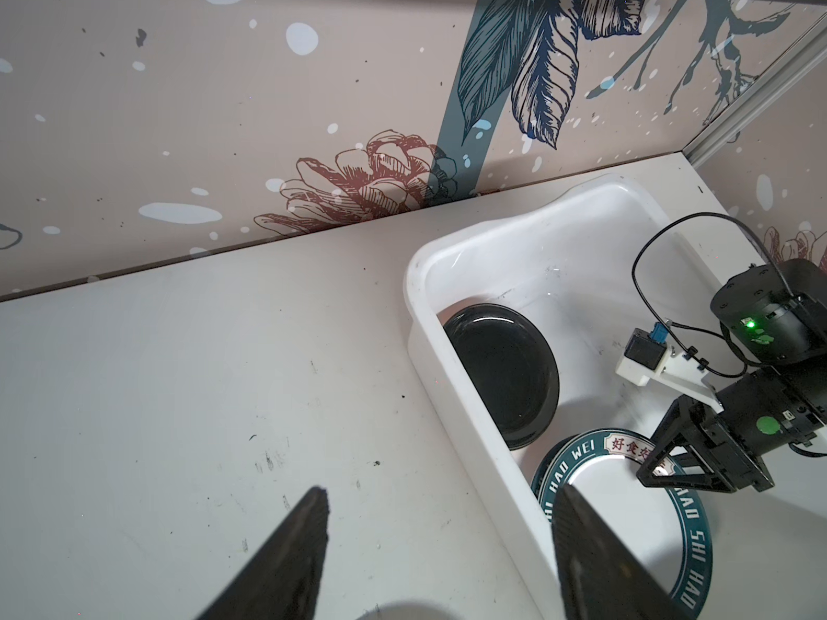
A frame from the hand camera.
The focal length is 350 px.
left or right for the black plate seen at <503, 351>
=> Right
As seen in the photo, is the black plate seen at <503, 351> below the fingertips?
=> No
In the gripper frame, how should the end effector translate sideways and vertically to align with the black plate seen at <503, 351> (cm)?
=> Right 7.7 cm and down 14.7 cm
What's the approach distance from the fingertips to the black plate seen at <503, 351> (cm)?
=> 27.9 cm
